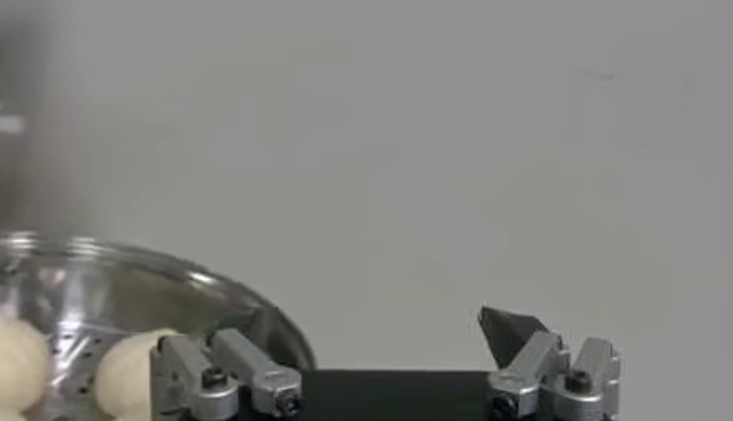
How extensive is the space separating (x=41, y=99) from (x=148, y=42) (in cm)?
38.8

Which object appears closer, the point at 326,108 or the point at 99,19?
the point at 326,108

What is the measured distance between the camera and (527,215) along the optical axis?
0.49 metres

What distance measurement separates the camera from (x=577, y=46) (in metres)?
0.47

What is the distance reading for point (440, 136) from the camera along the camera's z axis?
1.790 ft

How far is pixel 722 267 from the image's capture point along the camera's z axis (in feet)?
1.33

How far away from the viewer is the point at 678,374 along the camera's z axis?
16.55 inches

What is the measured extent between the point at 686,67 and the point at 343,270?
0.38 meters

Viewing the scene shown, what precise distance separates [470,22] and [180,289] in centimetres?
36.4

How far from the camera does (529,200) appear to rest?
49.2 cm

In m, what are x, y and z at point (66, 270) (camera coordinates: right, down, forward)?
(-0.244, 0.049, 0.439)

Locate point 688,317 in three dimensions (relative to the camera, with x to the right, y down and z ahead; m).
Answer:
(0.240, 0.080, 0.418)

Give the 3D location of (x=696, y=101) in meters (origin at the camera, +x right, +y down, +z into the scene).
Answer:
(0.250, -0.083, 0.418)

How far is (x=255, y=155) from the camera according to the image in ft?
2.31

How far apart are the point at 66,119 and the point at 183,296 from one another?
0.74 metres

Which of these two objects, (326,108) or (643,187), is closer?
(643,187)

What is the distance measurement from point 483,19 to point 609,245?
0.24 m

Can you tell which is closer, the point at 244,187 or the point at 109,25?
the point at 244,187

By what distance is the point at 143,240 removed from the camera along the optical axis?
84.8 centimetres

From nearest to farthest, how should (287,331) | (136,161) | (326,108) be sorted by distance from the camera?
(287,331) → (326,108) → (136,161)

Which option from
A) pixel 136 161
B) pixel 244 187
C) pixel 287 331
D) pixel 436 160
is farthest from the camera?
pixel 136 161

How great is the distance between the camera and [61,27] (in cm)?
104.7

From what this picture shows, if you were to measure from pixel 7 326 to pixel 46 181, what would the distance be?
0.82 m
